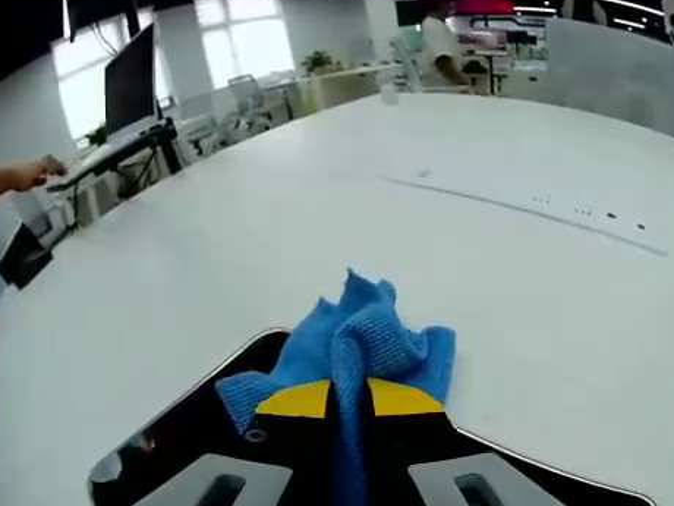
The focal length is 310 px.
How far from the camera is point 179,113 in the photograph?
12.380 ft

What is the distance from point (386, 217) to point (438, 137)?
252 millimetres

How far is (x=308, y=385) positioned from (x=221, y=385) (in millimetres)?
39

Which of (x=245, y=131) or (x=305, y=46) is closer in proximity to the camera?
(x=245, y=131)

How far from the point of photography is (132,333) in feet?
0.638

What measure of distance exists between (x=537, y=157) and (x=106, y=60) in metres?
4.919

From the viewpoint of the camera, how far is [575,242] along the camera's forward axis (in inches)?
7.29

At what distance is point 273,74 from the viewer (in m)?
4.597

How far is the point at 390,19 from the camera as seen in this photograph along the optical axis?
15.588ft

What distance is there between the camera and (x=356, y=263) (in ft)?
0.718

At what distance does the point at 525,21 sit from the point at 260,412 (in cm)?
649.0

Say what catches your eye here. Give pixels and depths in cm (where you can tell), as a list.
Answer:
- cloth [353,339]: 11.7 cm
- dark mirror [214,412]

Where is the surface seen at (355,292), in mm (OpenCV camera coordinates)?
(8, 18, 140)

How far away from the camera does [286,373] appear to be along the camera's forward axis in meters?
0.126

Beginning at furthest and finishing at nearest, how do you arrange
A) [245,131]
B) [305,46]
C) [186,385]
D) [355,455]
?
[305,46]
[245,131]
[186,385]
[355,455]

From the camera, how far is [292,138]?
58.4 centimetres

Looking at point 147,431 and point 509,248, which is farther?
point 509,248

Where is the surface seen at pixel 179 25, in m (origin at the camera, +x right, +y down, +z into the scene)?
(-2.407, -3.451, 3.293)
